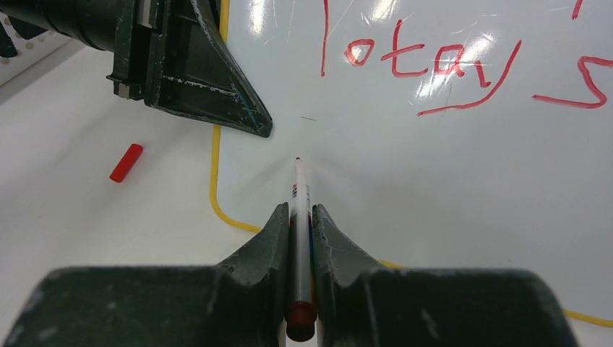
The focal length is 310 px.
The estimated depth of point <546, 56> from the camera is 7.1in.
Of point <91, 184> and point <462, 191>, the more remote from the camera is point <91, 184>.
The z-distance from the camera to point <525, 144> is 8.3in.
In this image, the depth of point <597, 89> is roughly 7.2in.
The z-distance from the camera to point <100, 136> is 13.5in.
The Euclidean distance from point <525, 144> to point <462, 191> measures 2.0in.
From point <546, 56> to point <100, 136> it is 15.8in.
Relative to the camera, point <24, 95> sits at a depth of 14.3in.
